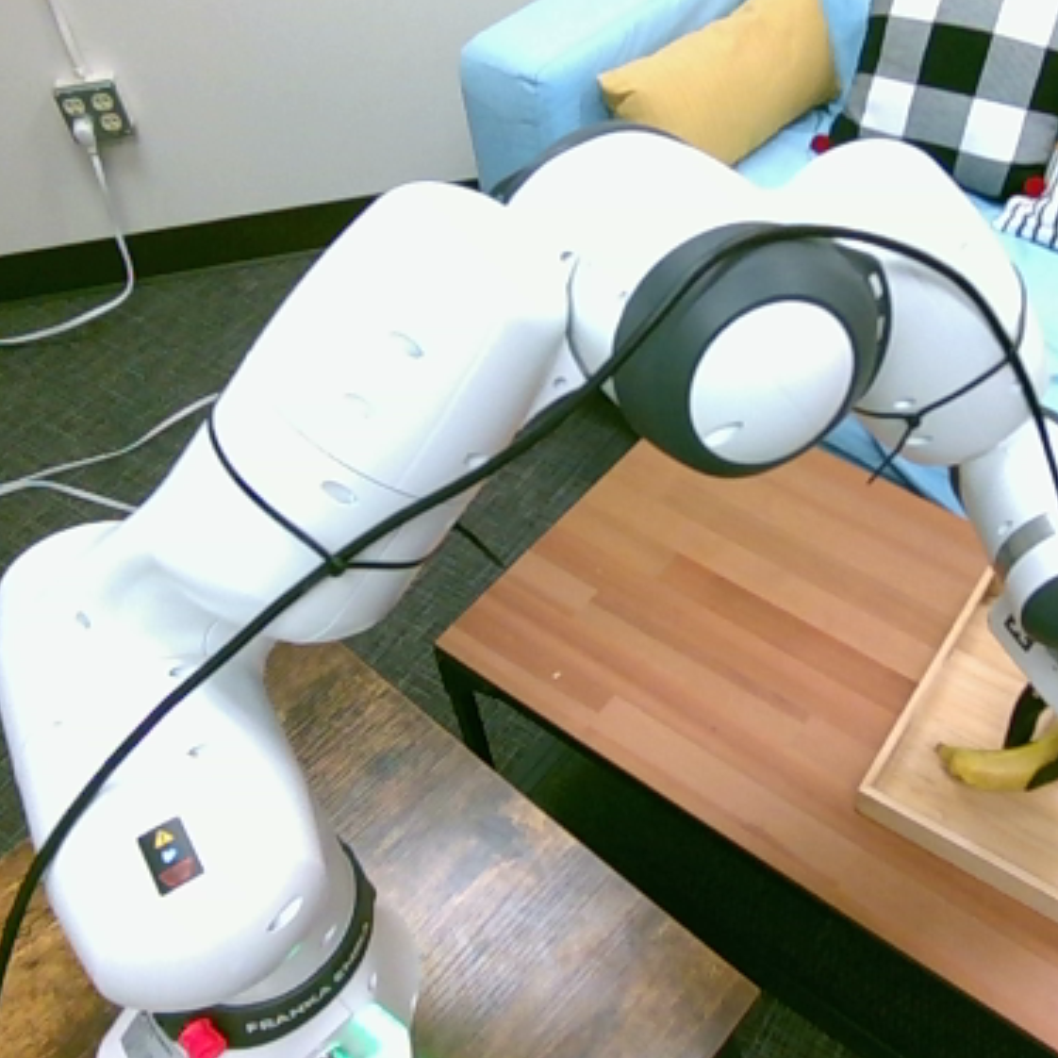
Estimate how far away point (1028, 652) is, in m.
0.929
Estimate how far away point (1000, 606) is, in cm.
95.1
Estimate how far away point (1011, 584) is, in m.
0.763
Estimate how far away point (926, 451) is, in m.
0.584
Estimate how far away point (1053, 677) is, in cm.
90.7
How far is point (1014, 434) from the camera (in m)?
0.576
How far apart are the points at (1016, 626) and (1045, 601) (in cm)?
21.3
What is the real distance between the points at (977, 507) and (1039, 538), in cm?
6.4
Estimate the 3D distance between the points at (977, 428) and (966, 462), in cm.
2.9
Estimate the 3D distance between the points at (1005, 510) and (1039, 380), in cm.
22.6
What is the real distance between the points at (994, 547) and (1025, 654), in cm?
19.2
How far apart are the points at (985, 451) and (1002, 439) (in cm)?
1.0
